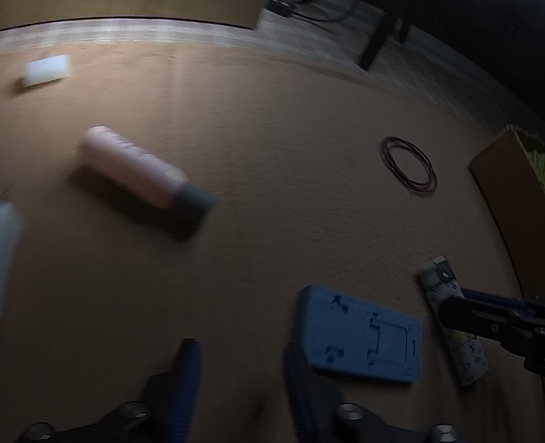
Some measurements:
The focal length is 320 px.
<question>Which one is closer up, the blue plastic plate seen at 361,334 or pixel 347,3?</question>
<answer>blue plastic plate seen at 361,334</answer>
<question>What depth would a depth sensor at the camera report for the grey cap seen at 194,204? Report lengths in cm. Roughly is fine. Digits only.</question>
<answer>14</answer>
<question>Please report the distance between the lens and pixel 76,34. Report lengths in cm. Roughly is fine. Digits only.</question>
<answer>20</answer>
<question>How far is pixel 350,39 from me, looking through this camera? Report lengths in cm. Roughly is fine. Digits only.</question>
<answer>33</answer>
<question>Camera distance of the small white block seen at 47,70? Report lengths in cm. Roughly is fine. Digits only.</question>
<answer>15</answer>
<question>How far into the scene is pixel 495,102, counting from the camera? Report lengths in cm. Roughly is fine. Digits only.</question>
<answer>49</answer>
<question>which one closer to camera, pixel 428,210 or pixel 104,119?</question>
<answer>pixel 104,119</answer>
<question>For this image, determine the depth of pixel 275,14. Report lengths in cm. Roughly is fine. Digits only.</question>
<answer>30</answer>
